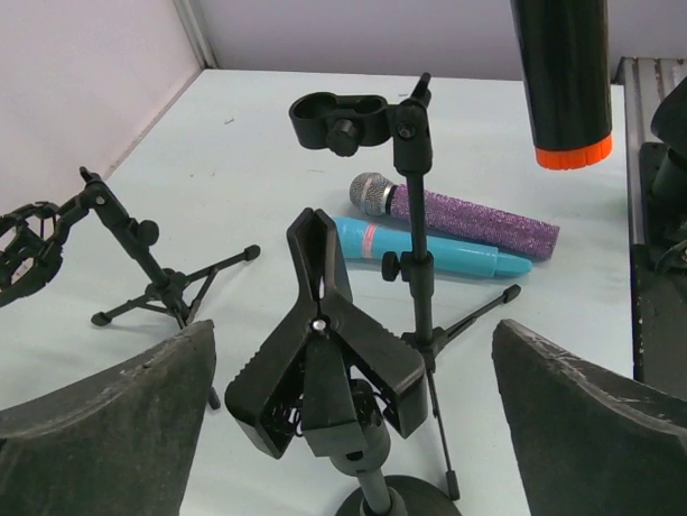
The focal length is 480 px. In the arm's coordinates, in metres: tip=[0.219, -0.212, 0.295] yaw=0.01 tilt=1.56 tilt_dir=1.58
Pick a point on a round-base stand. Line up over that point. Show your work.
Round-base stand: pixel (429, 513)
Spot straight below the gripper: (353, 331)
Gap right in the picture ≈ 0.013 m
Gap up in the picture ≈ 0.009 m (measured in the arm's xy plane; from this camera angle, the point appears below the landing spot)
Picture right, in the arm's axes = (cos(yaw), sin(yaw)) = (cos(0.01), sin(0.01)) = (1.000, 0.010)
Picture up, in the arm's axes = (-sin(yaw), cos(yaw)) = (-0.010, 1.000)
Move = gap right * picture right + gap up * picture up = 0.013 * (1.000, 0.010) + 0.009 * (-0.010, 1.000) = (0.013, 0.009) m
Goal = tip + move = (0.219, -0.212) + (0.013, 0.009) = (0.232, -0.203) m
Length of the move = sqrt(0.013^2 + 0.009^2) = 0.016 m
Lined up to begin with (within 0.02 m)? 0.016 < 0.02, so yes
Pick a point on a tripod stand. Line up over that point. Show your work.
Tripod stand: pixel (340, 122)
Spot straight below the gripper: (353, 331)
Gap right in the picture ≈ -0.011 m
Gap up in the picture ≈ 0.139 m
Picture right, in the arm's axes = (cos(yaw), sin(yaw)) = (cos(0.01), sin(0.01)) = (1.000, 0.010)
Picture up, in the arm's axes = (-sin(yaw), cos(yaw)) = (-0.010, 1.000)
Move = gap right * picture right + gap up * picture up = -0.011 * (1.000, 0.010) + 0.139 * (-0.010, 1.000) = (-0.012, 0.139) m
Goal = tip + move = (0.219, -0.212) + (-0.012, 0.139) = (0.207, -0.073) m
Length of the move = sqrt((-0.012)^2 + 0.139^2) = 0.140 m
Lined up to begin with (within 0.02 m)? 0.140 >= 0.02, so no
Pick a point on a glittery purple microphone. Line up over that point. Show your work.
Glittery purple microphone: pixel (458, 218)
Spot straight below the gripper: (353, 331)
Gap right in the picture ≈ 0.073 m
Gap up in the picture ≈ 0.297 m
Picture right, in the arm's axes = (cos(yaw), sin(yaw)) = (cos(0.01), sin(0.01)) = (1.000, 0.010)
Picture up, in the arm's axes = (-sin(yaw), cos(yaw)) = (-0.010, 1.000)
Move = gap right * picture right + gap up * picture up = 0.073 * (1.000, 0.010) + 0.297 * (-0.010, 1.000) = (0.070, 0.298) m
Goal = tip + move = (0.219, -0.212) + (0.070, 0.298) = (0.289, 0.086) m
Length of the move = sqrt(0.070^2 + 0.298^2) = 0.306 m
Lined up to begin with (within 0.02 m)? 0.306 >= 0.02, so no
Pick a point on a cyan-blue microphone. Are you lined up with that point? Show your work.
Cyan-blue microphone: pixel (465, 258)
Spot straight below the gripper: (353, 331)
Gap right in the picture ≈ 0.072 m
Gap up in the picture ≈ 0.242 m
Picture right, in the arm's axes = (cos(yaw), sin(yaw)) = (cos(0.01), sin(0.01)) = (1.000, 0.010)
Picture up, in the arm's axes = (-sin(yaw), cos(yaw)) = (-0.010, 1.000)
Move = gap right * picture right + gap up * picture up = 0.072 * (1.000, 0.010) + 0.242 * (-0.010, 1.000) = (0.070, 0.243) m
Goal = tip + move = (0.219, -0.212) + (0.070, 0.243) = (0.289, 0.031) m
Length of the move = sqrt(0.070^2 + 0.243^2) = 0.253 m
Lined up (within 0.02 m)? 0.253 >= 0.02, so no
